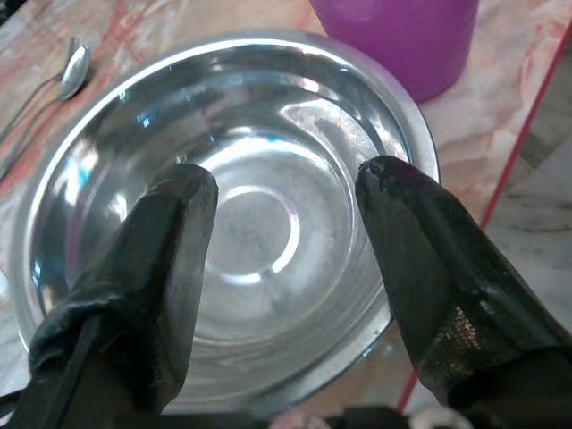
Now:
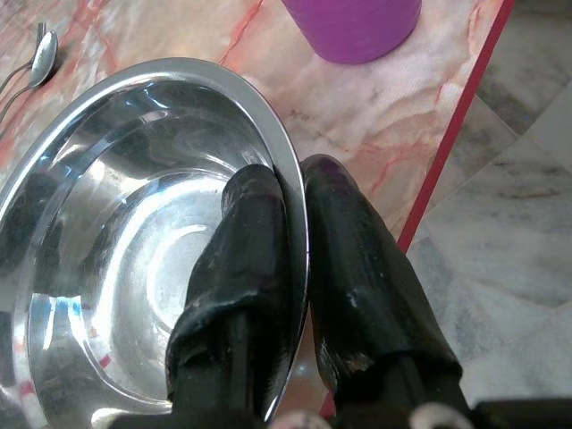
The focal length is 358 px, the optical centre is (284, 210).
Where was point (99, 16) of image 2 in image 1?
[132, 34]
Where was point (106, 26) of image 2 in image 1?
[139, 44]
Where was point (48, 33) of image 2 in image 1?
[81, 47]
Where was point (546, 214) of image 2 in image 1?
[559, 249]
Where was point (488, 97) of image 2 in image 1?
hidden
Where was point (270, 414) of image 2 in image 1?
on the gripper
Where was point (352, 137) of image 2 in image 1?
hidden
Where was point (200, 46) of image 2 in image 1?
hidden
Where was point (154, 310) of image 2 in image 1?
hidden
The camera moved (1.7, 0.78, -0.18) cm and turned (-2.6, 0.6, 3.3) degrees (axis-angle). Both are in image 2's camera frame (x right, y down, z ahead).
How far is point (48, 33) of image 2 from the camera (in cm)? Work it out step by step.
In image 1: (81, 47)
Lens distortion: small
Corrected for the turn = (81, 47) rotated by (2.6, -0.6, -3.3) degrees = (62, 38)
Disparity in x = 62 - 48 = 14 px
Pixels from centre = 62 - 284 = -222 px
Depth = (focal length · move right - pixels from centre · move ahead) / disparity = (358 · 1.7 - (-222) · (-0.18)) / 14 = (608.6 - 39.96) / 14 = 568.64 / 14 = 40.6 cm
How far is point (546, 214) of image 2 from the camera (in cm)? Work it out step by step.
In image 1: (559, 249)
Lens distortion: small
Corrected for the turn = (559, 249) rotated by (2.6, -0.6, -3.3) degrees = (554, 217)
Disparity in x = 554 - 546 = 8 px, too small to triangulate
Estimated depth ≈ 78.0 cm
